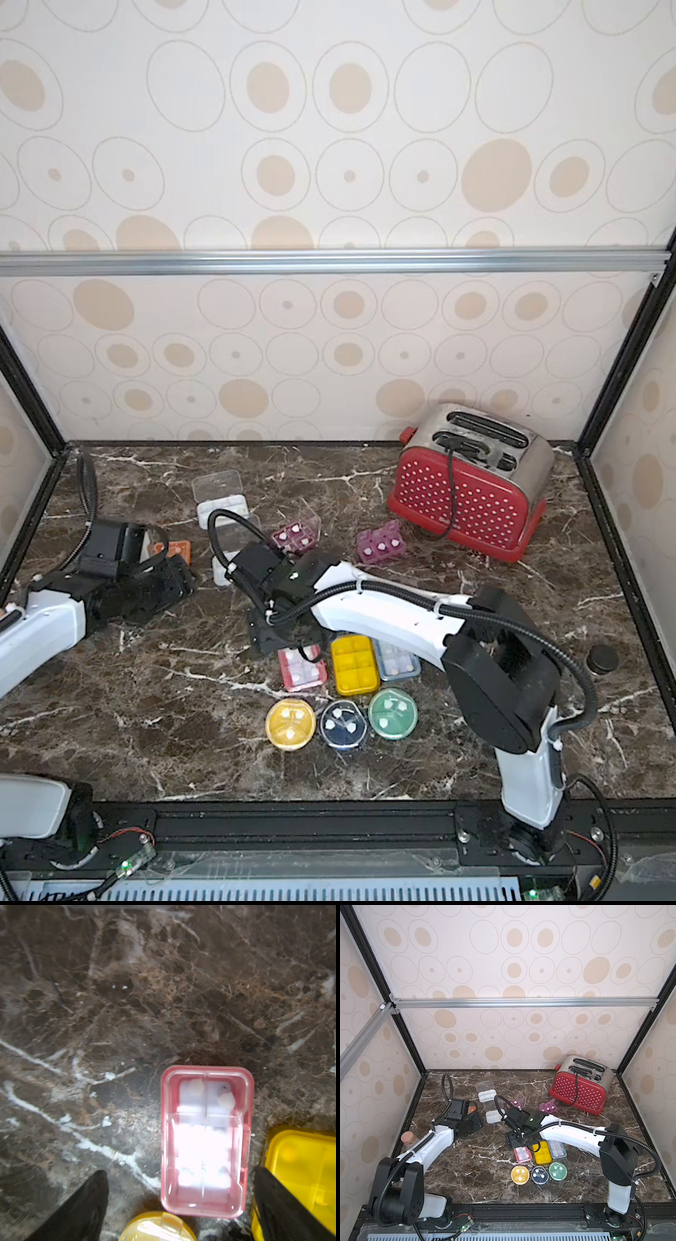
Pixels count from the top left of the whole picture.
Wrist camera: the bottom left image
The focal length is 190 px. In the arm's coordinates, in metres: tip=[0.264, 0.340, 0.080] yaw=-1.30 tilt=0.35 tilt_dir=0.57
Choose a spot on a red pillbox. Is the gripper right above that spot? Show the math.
Red pillbox: pixel (206, 1138)
Where the gripper would land: (189, 1130)
Gap right in the image ≈ 0.013 m
Gap up in the image ≈ -0.005 m
Image right, in the arm's axes = (cos(yaw), sin(yaw)) = (cos(-1.30), sin(-1.30)) = (0.267, -0.964)
Image up, in the arm's axes = (-sin(yaw), cos(yaw)) = (0.964, 0.267)
Move = gap right · image right + gap up · image up = 0.013 · (0.267, -0.964) + (-0.005) · (0.964, 0.267) = (-0.001, -0.014) m
Target = tip + move = (0.264, 0.340) + (-0.001, -0.014) = (0.263, 0.326) m
Distance to move = √((-0.001)² + (-0.014)²) = 0.014 m
Lined up (within 0.02 m)? 0.014 < 0.02, so yes
